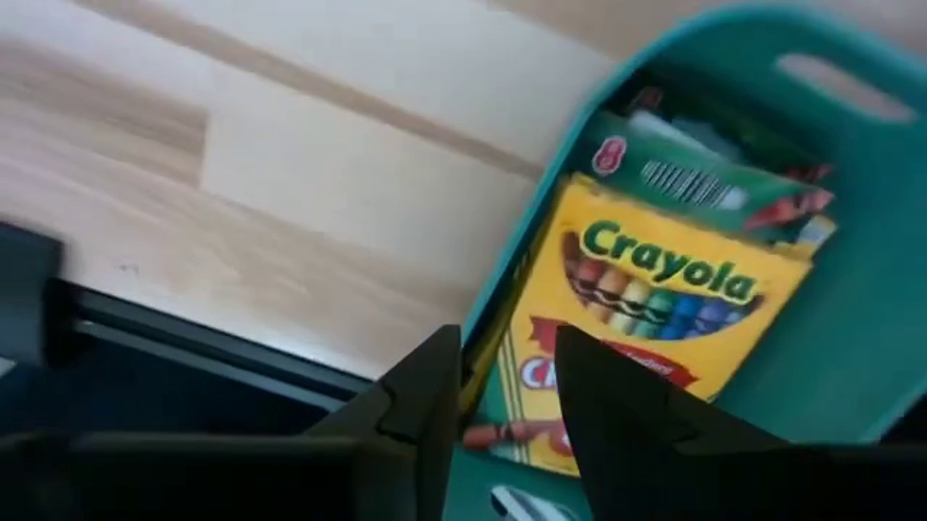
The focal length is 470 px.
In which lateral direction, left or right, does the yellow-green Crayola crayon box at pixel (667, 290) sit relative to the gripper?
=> The lateral correction needed for the yellow-green Crayola crayon box at pixel (667, 290) is to the right.
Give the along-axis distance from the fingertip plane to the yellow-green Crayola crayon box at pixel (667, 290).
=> The remaining forward travel before the fingers are even with the yellow-green Crayola crayon box at pixel (667, 290) is 0.031 m.
